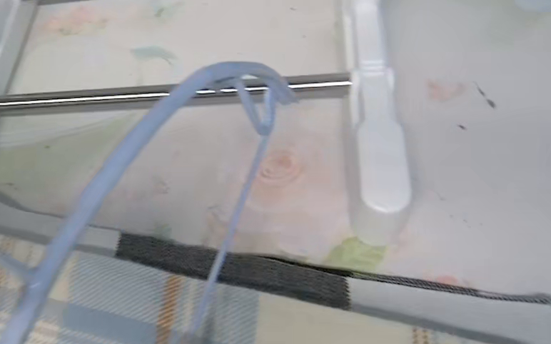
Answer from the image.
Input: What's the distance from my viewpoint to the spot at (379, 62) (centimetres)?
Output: about 41.2 cm
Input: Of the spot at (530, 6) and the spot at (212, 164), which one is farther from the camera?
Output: the spot at (530, 6)
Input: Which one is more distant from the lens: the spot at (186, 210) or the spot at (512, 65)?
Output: the spot at (512, 65)
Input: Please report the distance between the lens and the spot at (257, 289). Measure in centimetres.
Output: about 34.9 cm
